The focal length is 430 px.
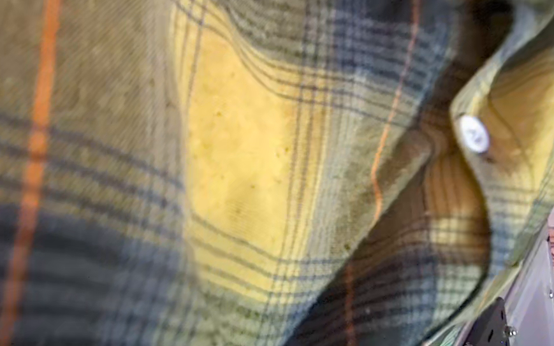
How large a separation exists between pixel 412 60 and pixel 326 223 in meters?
0.063

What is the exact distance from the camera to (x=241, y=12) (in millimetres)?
116

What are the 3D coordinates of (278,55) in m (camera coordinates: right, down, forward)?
(0.000, -0.032, 0.123)

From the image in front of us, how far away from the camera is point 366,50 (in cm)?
14.1

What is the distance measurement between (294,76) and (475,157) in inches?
3.12

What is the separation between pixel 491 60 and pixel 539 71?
21 mm

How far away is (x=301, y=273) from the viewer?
131 mm

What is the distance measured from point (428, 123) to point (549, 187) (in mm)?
60

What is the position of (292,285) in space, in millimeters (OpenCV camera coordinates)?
(4, 31, 129)

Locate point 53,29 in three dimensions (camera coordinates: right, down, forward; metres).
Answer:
(-0.038, -0.023, 0.069)

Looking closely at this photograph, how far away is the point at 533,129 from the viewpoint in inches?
6.85

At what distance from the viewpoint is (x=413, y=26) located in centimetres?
15.3

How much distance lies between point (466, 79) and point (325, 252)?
8.9cm

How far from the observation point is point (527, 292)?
0.543 m

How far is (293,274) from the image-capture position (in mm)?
129

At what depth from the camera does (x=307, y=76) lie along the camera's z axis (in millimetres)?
129

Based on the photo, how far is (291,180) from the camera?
128mm
